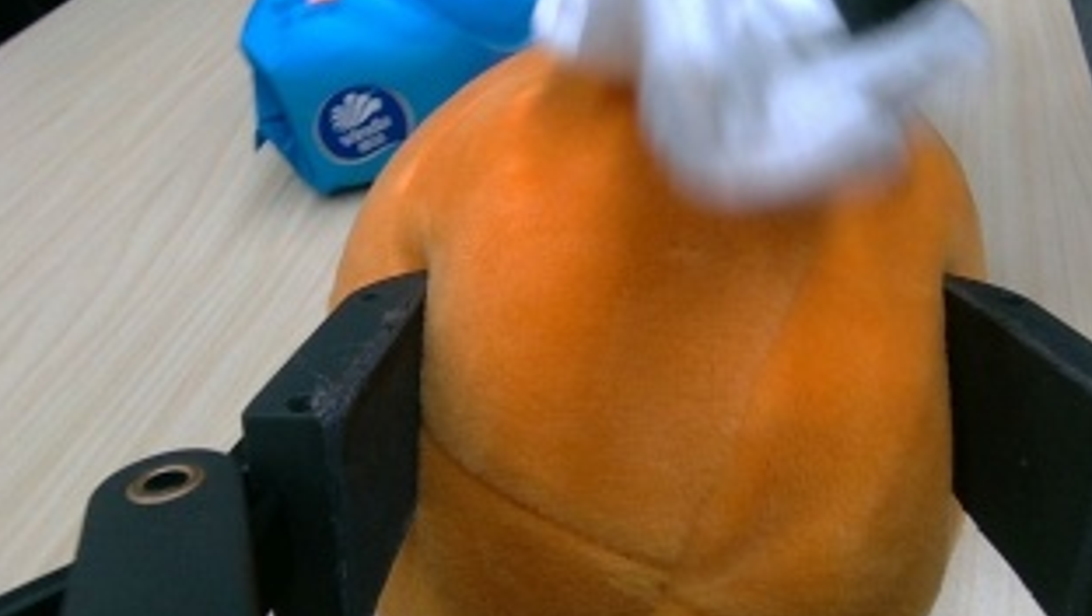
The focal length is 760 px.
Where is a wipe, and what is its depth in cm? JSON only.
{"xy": [687, 5], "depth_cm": 5.9}
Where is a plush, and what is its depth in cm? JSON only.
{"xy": [687, 523], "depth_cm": 7.3}
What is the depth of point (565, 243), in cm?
7.6
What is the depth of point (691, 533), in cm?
7.3
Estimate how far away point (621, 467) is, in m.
0.074
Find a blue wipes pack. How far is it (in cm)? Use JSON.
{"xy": [393, 5], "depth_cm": 26.6}
